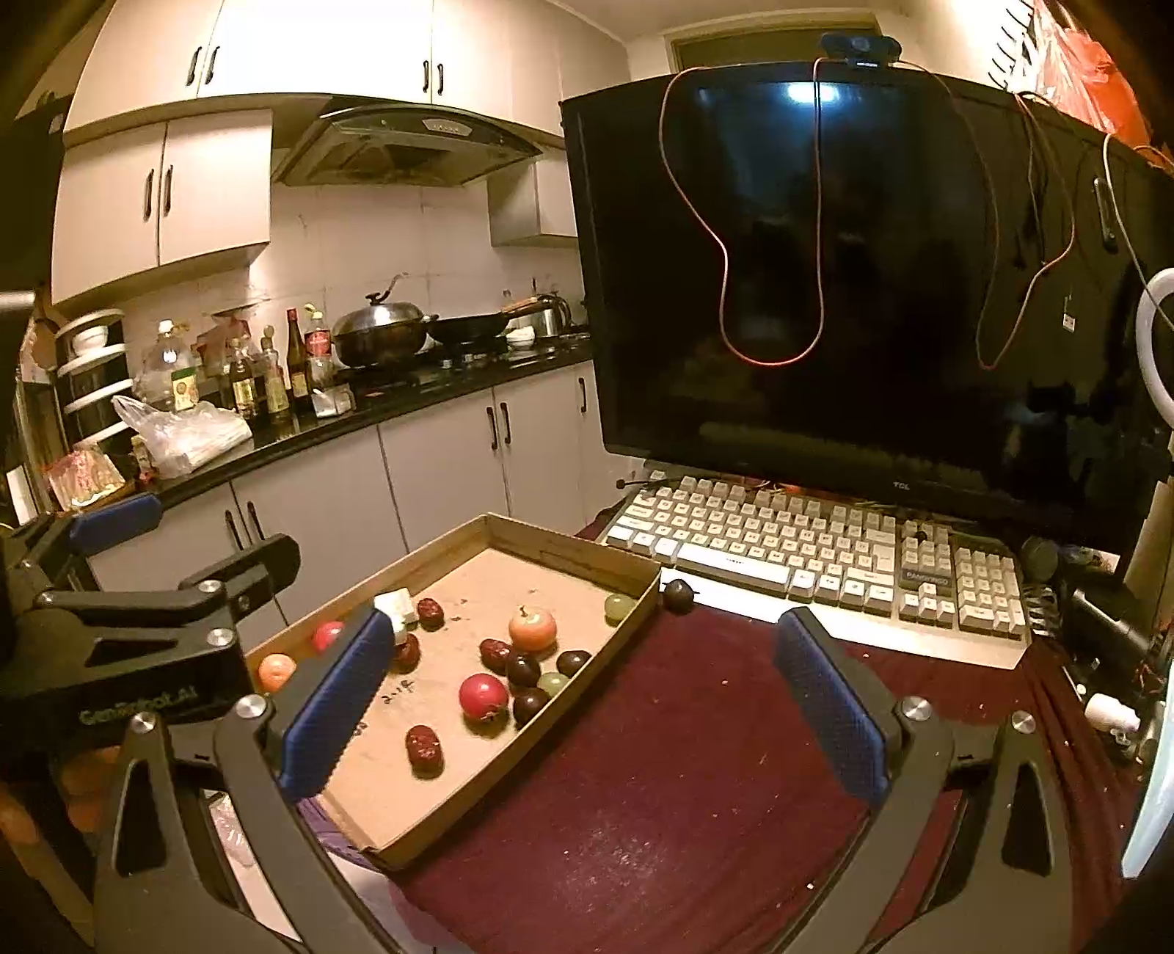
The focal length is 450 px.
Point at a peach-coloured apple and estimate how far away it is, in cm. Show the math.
Location: (532, 627)
Opposite edges: (508, 628), (556, 628)
Apparent size = 556 − 508 = 48 px
Real size ≈ 3.5 cm
Distance from the camera = focal length × real size / apparent size = 450 × 3.5 / 48 = 32.8 cm
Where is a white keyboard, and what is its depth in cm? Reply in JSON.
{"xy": [935, 591], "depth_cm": 30.6}
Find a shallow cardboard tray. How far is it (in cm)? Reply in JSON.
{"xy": [495, 564], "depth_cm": 43.7}
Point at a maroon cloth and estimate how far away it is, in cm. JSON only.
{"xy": [682, 813], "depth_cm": 19.7}
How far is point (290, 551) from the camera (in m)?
0.129
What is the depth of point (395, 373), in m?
1.286
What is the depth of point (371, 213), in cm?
126.8
